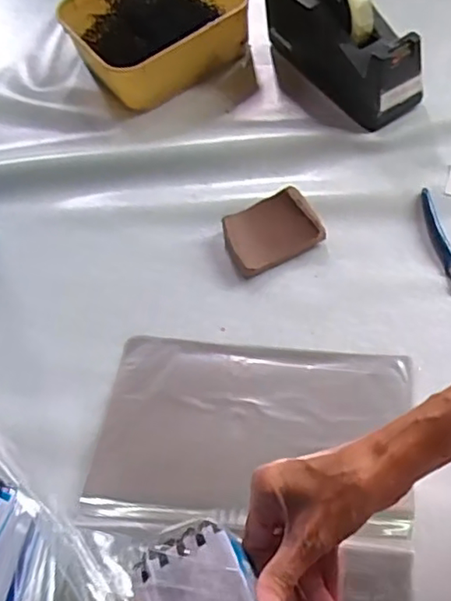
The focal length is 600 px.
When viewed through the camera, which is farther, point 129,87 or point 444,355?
point 129,87

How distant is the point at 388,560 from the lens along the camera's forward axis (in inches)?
17.40

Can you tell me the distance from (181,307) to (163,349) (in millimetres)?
49

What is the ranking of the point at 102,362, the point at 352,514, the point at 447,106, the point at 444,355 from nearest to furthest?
the point at 352,514 < the point at 444,355 < the point at 102,362 < the point at 447,106

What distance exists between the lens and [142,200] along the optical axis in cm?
65.4

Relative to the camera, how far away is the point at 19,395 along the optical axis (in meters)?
0.552

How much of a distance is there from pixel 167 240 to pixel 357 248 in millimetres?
195

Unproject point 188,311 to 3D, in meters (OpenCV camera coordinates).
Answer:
(-0.034, 0.009, 0.583)

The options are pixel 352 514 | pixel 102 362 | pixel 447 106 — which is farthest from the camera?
pixel 447 106

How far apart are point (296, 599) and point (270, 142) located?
454 mm

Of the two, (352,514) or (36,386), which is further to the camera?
(36,386)

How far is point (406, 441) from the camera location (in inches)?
13.40

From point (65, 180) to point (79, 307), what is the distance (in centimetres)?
15.7

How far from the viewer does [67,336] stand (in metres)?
0.590

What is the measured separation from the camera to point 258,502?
14.68 inches

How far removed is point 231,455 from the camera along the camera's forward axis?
1.631 feet

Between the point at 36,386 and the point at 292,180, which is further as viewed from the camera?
the point at 292,180

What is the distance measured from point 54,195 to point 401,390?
418 mm

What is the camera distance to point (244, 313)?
56.3 cm

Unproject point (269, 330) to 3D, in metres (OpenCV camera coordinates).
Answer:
(0.042, 0.027, 0.549)

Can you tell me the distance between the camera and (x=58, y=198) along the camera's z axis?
2.195ft

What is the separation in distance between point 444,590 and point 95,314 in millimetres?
384

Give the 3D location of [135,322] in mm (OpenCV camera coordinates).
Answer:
(-83, 20, 591)
